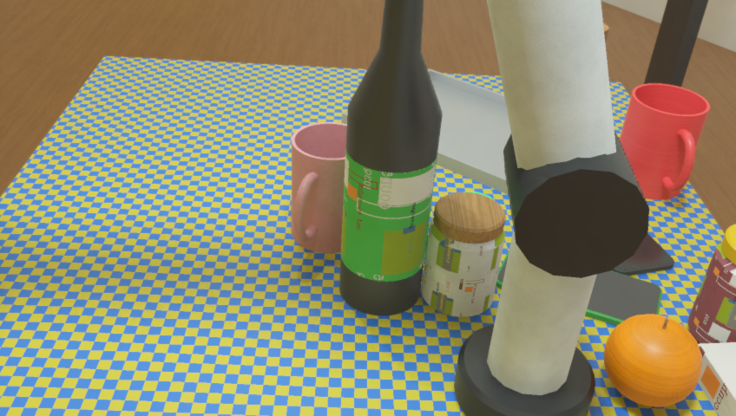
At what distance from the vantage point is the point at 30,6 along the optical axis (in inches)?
125.13

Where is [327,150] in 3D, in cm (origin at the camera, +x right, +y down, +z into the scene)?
(-4.1, -5.9, 76.3)

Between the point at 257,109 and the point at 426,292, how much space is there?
0.43m

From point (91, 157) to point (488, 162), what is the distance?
0.47 metres

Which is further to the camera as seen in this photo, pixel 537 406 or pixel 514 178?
pixel 537 406

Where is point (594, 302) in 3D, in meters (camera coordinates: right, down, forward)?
(0.210, 0.087, 0.694)

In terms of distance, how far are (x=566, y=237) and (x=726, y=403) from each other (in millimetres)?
241

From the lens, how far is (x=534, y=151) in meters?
0.46

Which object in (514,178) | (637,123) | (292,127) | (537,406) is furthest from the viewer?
(292,127)

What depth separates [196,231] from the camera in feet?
2.50

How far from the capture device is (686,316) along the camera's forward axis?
697 mm

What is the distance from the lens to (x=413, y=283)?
669 millimetres

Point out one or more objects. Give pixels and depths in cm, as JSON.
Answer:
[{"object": "mug", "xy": [318, 185], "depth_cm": 70.4}]

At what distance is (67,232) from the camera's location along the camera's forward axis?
75.0cm

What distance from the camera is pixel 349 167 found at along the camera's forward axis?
0.61 m

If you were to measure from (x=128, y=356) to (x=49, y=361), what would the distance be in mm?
61

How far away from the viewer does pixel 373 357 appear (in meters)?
0.63

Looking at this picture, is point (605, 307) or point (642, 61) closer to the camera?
point (605, 307)
